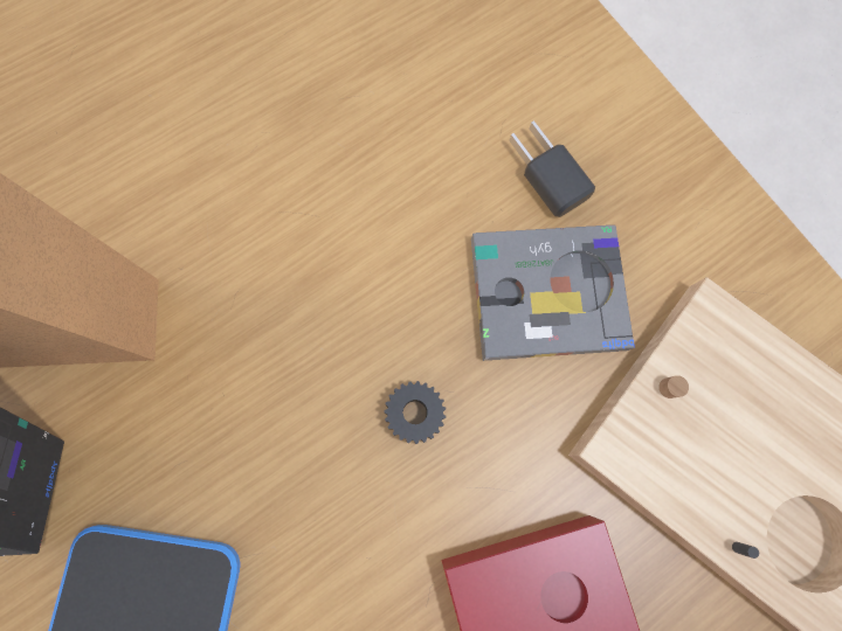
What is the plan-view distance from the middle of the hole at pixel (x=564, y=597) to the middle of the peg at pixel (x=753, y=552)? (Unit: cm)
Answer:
around 8 centimetres
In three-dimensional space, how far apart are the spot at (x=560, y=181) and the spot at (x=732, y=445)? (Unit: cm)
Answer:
around 14 centimetres
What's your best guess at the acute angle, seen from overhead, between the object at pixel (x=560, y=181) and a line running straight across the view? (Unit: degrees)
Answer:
around 56 deg
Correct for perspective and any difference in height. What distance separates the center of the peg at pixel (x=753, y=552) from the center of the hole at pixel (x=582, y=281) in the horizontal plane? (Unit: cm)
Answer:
around 13 centimetres
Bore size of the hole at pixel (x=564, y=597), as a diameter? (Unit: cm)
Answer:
around 2 centimetres
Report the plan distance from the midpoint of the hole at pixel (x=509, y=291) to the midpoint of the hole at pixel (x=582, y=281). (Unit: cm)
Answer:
around 4 centimetres
